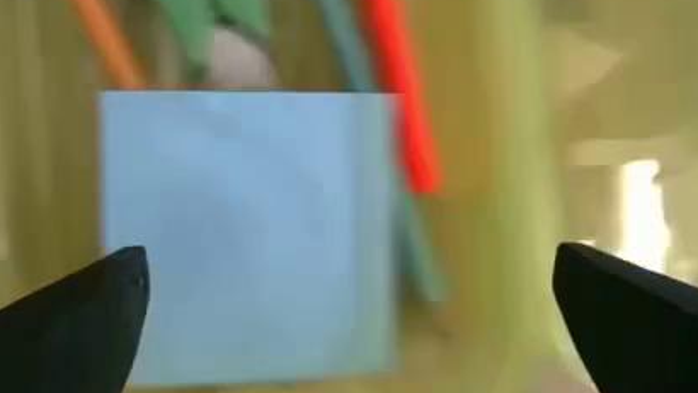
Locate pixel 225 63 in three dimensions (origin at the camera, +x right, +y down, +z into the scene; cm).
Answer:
(-3.4, -3.7, 15.1)

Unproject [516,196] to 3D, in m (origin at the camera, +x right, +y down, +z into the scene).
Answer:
(0.053, 0.000, 0.181)

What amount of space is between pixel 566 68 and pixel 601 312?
11.1cm

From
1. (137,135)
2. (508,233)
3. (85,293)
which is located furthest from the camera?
(508,233)

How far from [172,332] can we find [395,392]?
0.072m

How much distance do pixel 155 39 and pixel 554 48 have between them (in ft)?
0.411

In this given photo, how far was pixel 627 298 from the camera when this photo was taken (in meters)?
0.091

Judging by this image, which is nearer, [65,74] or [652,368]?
[652,368]

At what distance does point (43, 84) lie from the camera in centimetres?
14.7

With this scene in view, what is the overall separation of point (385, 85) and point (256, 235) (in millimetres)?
57

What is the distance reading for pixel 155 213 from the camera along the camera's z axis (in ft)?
0.448

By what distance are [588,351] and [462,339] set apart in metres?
0.077

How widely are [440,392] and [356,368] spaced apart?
3.9 centimetres

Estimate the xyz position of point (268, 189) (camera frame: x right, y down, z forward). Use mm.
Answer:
(-21, -2, 143)

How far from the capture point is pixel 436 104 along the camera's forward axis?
174 mm

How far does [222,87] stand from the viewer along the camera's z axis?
0.152m

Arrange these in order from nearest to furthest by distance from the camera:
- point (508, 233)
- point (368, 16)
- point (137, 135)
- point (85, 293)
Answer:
point (85, 293) < point (137, 135) < point (368, 16) < point (508, 233)

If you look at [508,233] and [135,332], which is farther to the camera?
[508,233]

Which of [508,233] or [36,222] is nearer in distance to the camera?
[36,222]

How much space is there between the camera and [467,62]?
17.7 cm

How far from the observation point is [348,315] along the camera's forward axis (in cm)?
14.9

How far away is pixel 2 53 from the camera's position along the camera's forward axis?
14.4 cm

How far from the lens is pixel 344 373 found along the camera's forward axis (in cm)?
14.9
